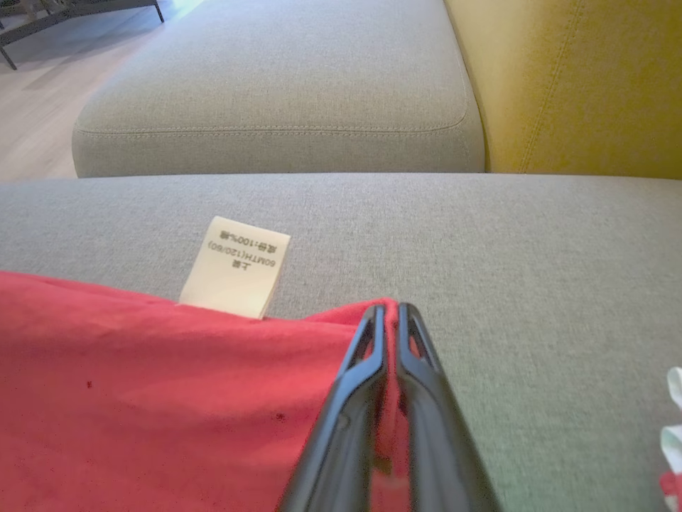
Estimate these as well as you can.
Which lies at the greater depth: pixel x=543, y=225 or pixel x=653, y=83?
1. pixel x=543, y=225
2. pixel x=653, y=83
2.

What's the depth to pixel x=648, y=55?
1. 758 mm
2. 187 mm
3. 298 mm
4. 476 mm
3.

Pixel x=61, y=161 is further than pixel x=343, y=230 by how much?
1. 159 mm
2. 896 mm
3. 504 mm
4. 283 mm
2.

